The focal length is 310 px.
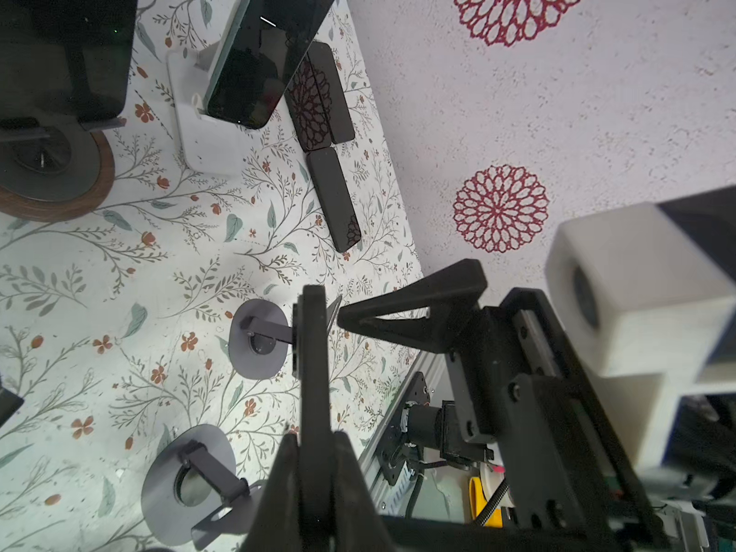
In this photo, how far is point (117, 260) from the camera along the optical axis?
0.222m

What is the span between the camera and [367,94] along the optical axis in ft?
2.053

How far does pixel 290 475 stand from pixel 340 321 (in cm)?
11.0

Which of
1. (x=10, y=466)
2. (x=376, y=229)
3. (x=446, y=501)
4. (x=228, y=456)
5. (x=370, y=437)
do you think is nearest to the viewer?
(x=10, y=466)

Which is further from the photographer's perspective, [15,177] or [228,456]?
[228,456]

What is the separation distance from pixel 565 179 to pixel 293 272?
532mm

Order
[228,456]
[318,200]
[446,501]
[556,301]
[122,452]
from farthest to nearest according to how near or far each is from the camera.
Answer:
[446,501] > [318,200] > [228,456] > [122,452] > [556,301]

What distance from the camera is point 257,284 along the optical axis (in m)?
0.339

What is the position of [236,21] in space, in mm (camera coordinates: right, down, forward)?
(-99, -180, 218)

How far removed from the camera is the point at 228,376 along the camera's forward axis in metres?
0.295

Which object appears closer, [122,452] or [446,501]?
[122,452]

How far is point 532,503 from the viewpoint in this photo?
0.429 feet

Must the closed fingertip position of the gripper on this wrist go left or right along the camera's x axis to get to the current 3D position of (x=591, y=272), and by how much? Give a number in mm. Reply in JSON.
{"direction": "right", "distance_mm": 69}

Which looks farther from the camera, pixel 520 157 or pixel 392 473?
pixel 520 157

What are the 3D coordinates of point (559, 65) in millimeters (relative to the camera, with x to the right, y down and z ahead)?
(309, -327, 569)

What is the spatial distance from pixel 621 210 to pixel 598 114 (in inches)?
24.35

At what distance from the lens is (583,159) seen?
0.604 m

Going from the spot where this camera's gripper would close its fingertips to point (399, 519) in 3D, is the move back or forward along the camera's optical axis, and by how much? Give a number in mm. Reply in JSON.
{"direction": "forward", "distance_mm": 21}

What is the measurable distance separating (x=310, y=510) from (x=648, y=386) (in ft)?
0.316

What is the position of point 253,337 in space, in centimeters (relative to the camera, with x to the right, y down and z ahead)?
(-12.5, 6.2, 31.8)

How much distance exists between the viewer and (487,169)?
67.2 cm

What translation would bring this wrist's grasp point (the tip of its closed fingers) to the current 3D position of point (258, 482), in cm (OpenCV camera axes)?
(-7.3, 10.6, 14.6)

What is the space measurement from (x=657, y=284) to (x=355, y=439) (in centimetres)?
45.0

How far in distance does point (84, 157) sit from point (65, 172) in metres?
0.018

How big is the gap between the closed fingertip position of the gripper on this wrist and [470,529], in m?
0.060

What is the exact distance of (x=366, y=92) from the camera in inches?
24.52

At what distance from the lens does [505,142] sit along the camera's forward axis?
25.26 inches
